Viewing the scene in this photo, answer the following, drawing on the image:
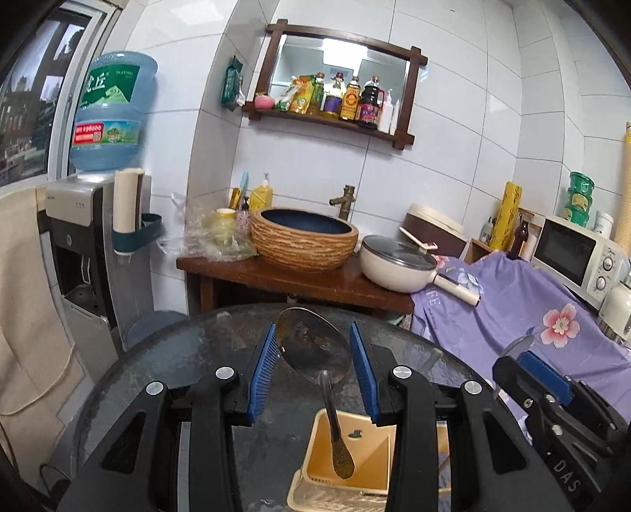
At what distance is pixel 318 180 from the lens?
3.446 ft

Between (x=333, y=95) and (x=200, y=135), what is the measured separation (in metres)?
0.567

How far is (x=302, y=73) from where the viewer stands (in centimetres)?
86.1

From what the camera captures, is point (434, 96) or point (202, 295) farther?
point (434, 96)

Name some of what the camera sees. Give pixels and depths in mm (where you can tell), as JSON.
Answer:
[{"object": "tarnished metal spoon", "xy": [312, 351]}, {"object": "yellow utensil caddy", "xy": [379, 445], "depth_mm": 172}, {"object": "round dark glass table", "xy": [178, 355]}, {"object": "water dispenser", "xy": [83, 244]}]

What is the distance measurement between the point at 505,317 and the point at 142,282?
4.387ft

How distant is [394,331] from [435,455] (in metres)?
0.579

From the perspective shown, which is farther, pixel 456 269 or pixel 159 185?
pixel 456 269

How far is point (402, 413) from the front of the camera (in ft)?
0.197

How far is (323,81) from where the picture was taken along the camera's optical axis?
819 mm

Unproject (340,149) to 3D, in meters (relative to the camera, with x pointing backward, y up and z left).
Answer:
(-0.996, 0.519, -0.115)

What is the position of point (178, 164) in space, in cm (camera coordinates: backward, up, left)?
(-64.3, 32.7, 44.2)

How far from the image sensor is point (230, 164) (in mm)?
984

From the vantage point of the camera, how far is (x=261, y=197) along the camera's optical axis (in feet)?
3.284

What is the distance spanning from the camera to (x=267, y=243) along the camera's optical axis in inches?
29.48

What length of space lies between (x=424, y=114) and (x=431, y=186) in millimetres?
367

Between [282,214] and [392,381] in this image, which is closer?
[392,381]

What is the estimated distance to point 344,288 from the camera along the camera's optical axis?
0.739 m
